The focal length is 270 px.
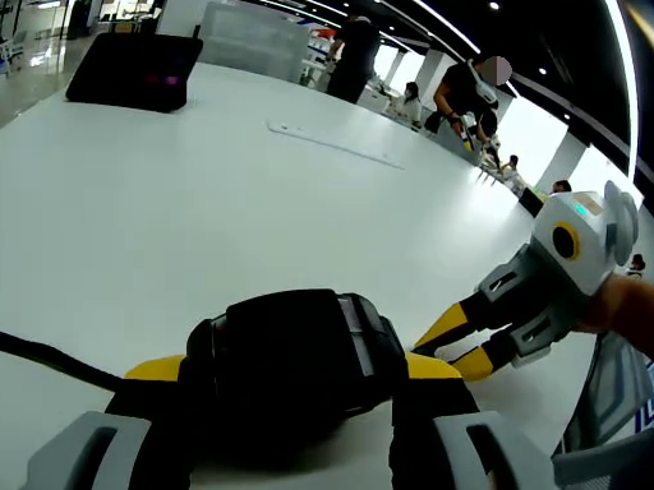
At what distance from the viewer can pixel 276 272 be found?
0.216 meters

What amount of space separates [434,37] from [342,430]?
6577mm

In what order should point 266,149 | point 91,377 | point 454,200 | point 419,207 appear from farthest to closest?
point 454,200 > point 419,207 > point 266,149 > point 91,377

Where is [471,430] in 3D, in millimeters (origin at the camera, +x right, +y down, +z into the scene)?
(42, 52, 55)

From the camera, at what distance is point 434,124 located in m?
1.421

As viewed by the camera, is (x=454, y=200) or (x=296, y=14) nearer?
(x=454, y=200)

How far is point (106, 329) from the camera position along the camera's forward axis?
118 millimetres

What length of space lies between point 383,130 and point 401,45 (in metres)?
6.643

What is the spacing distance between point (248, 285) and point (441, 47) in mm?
7033

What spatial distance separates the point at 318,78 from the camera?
2.765 metres

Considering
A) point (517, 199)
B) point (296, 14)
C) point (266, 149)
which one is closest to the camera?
point (266, 149)

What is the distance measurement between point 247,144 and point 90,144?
0.228 meters

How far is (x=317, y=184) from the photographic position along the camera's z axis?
1.157ft

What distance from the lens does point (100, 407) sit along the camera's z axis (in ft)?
0.267

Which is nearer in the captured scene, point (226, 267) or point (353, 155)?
point (226, 267)

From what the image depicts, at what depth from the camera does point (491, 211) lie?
2.426 ft

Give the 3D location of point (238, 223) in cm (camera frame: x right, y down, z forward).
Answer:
(-8.1, -1.9, 23.7)

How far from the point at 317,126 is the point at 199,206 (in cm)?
41.1

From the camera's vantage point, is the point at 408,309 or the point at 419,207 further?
the point at 419,207

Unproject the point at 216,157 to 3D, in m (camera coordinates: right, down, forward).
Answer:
(-0.137, -0.109, 0.305)

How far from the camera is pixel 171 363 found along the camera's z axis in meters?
0.085

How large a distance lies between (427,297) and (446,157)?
101.2cm

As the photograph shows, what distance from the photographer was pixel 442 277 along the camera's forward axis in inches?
12.38
